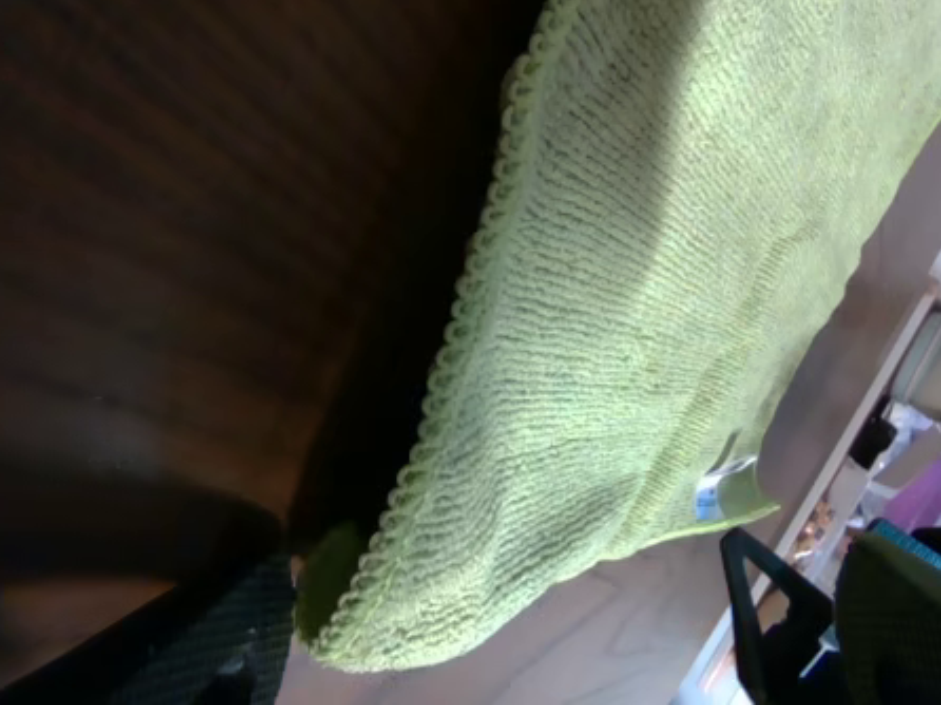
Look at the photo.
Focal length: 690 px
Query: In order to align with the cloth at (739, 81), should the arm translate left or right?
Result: Right
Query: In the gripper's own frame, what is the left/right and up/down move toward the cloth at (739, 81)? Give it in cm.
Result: Right: 4 centimetres, up: 6 centimetres
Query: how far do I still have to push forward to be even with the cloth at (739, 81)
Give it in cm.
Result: 7 centimetres
